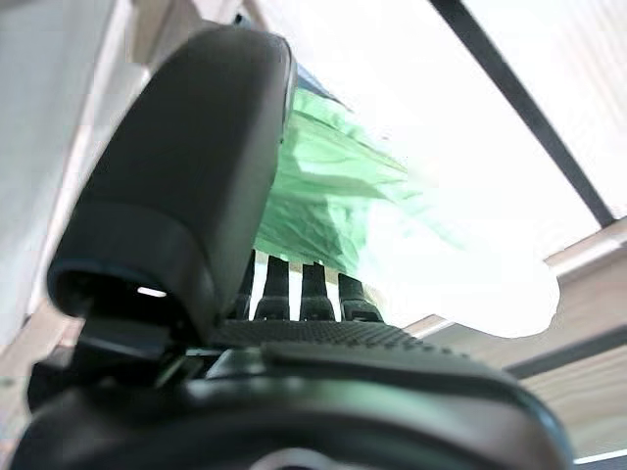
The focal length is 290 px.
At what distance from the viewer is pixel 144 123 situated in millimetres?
63

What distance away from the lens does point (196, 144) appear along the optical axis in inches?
2.47

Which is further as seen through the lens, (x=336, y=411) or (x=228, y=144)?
(x=228, y=144)

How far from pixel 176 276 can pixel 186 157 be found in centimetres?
2.5

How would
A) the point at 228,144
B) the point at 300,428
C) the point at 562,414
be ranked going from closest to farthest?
the point at 300,428 < the point at 228,144 < the point at 562,414

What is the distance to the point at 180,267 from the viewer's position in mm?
53

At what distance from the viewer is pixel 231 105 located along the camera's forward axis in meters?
0.071

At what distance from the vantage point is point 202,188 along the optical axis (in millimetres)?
59

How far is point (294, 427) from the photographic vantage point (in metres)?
0.044

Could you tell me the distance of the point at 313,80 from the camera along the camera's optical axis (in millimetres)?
173

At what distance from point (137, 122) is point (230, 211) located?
2.7 centimetres

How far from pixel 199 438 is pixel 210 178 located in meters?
0.045

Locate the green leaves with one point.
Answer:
(333, 196)

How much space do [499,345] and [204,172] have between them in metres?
0.333

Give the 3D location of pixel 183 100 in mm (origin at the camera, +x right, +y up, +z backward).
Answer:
(-24, 31, -68)

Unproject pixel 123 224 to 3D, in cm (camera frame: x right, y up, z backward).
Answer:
(-2.9, 0.2, -5.3)

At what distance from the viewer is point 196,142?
0.063 m

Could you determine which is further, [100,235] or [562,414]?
[562,414]
